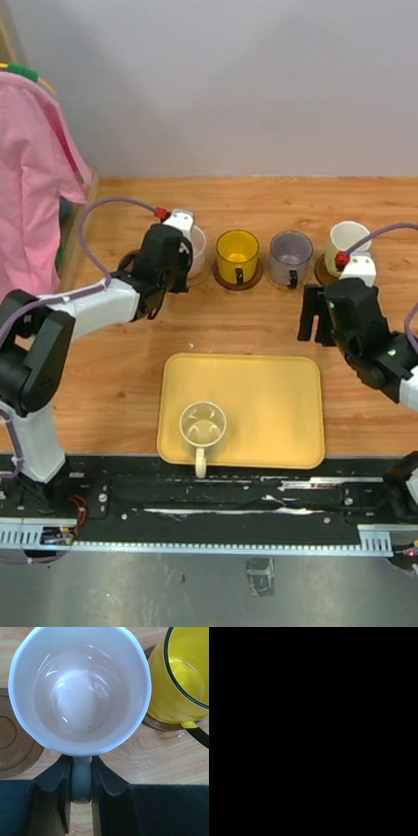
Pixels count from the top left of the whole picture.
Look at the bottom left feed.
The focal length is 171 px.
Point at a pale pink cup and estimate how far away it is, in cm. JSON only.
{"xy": [80, 692], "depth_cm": 13.7}
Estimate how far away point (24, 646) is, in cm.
10.1
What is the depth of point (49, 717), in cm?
13.1
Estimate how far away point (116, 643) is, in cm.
11.2
